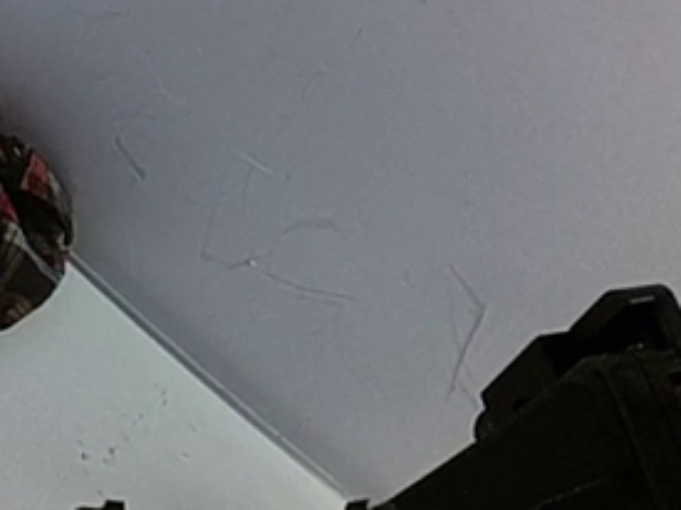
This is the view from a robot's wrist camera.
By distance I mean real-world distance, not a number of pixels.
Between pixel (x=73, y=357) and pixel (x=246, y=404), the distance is 16.9 cm.
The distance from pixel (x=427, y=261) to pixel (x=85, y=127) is 32.5 cm.
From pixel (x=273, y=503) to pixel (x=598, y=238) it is 34.2 cm.
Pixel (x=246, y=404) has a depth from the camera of 76.4 cm.
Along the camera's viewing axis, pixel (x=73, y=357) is 67.7 cm out.
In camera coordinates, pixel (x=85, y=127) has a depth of 72.9 cm.
